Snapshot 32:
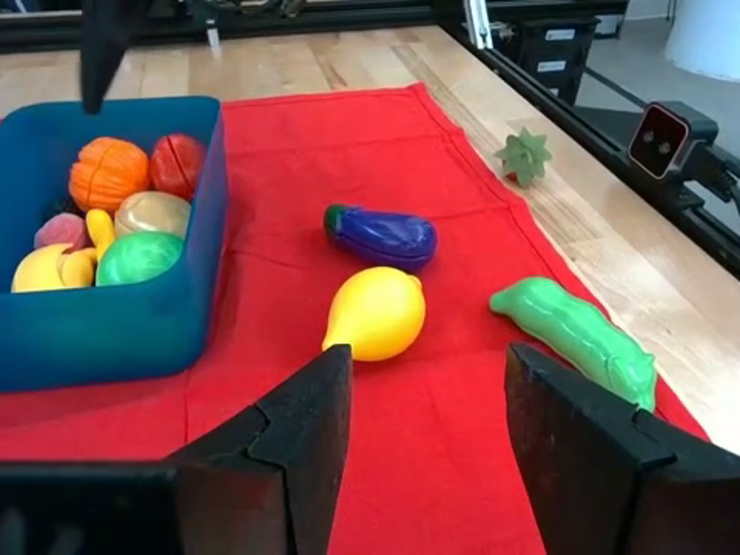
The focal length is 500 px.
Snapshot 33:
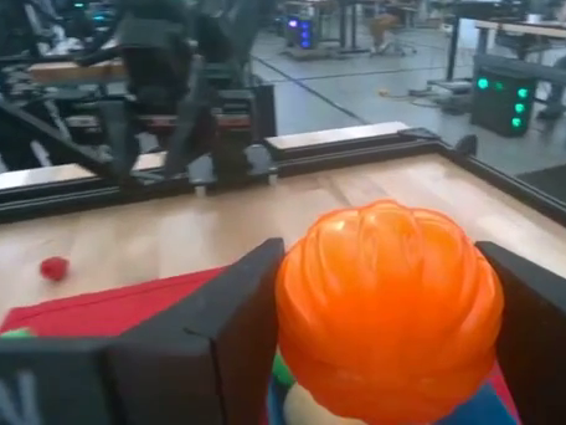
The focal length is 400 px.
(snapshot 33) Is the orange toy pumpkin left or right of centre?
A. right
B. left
A. right

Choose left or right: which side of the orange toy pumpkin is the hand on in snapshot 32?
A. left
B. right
B. right

